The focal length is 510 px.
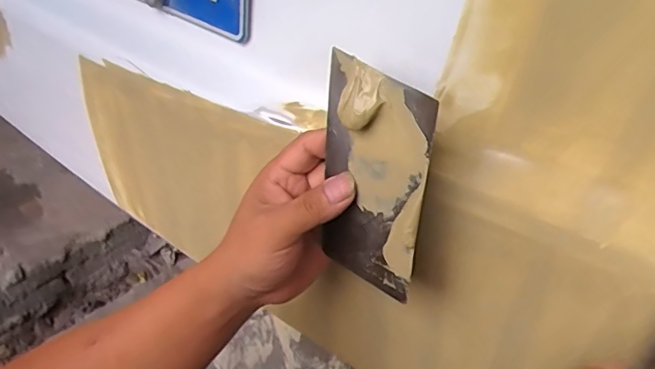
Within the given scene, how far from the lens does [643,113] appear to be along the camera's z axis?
244mm

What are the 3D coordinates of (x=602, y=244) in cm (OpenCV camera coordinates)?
(14.1, 3.0, 26.0)

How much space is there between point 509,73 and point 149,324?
0.280m

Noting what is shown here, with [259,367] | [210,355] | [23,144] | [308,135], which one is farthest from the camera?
[23,144]

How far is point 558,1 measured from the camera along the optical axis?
24.3 cm

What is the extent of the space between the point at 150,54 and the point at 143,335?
0.224 m

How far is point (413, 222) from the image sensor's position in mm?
279

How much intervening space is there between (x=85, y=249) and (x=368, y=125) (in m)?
1.190

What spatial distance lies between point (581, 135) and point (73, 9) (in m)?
0.444

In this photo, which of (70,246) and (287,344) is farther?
(70,246)

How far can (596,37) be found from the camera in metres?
0.240

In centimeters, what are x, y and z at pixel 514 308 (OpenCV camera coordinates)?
(11.4, 7.6, 31.1)

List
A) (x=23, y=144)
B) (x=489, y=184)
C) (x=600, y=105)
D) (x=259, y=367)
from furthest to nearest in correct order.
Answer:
(x=23, y=144)
(x=259, y=367)
(x=489, y=184)
(x=600, y=105)

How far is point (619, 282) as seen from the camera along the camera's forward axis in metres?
0.263

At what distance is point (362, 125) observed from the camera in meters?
0.280

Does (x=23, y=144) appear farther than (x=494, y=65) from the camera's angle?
Yes

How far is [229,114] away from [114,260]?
43.80 inches

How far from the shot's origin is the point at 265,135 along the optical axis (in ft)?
1.227

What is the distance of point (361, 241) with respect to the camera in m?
0.315

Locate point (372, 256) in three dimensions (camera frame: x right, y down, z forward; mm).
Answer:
(28, 45, 315)

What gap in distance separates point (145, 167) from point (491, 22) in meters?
0.372

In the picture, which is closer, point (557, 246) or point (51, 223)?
point (557, 246)

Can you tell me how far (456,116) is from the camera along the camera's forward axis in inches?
11.67
